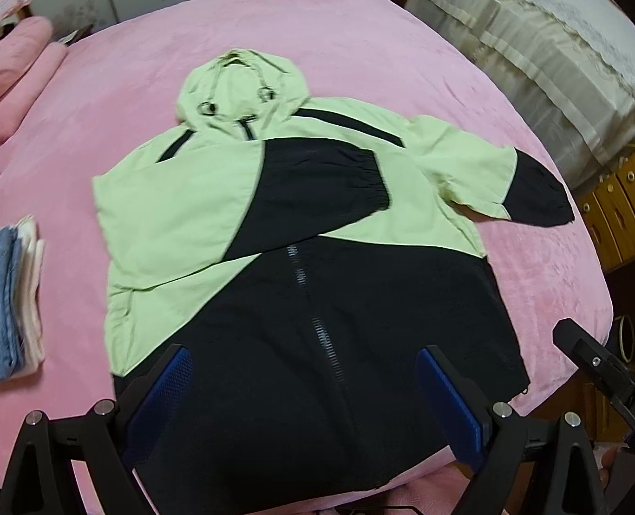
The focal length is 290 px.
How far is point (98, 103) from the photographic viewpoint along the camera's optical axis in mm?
492

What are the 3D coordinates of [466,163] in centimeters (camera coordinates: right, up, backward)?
(27.5, 17.5, -45.6)

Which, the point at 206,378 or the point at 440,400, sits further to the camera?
the point at 206,378

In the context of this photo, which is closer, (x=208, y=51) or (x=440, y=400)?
(x=440, y=400)

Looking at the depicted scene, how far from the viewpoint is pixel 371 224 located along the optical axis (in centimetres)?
41.1

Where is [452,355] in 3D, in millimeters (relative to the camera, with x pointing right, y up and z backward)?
(189, -134, -351)

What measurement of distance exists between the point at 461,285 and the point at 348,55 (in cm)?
60.9

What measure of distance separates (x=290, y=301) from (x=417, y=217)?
0.231 metres

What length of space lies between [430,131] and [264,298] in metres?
0.432

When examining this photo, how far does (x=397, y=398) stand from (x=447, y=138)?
1.535 ft

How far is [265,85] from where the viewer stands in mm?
501

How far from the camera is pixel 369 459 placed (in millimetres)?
293

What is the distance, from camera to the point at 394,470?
28.7 centimetres

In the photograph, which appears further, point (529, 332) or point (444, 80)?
point (444, 80)

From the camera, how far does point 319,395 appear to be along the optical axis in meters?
0.319

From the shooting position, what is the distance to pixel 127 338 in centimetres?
31.0

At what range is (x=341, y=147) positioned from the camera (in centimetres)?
45.2

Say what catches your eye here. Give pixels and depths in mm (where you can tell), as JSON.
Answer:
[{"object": "pink bed", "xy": [348, 48], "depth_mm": 617}, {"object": "curtain", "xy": [534, 48]}, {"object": "black cuff", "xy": [348, 178], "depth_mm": 430}]
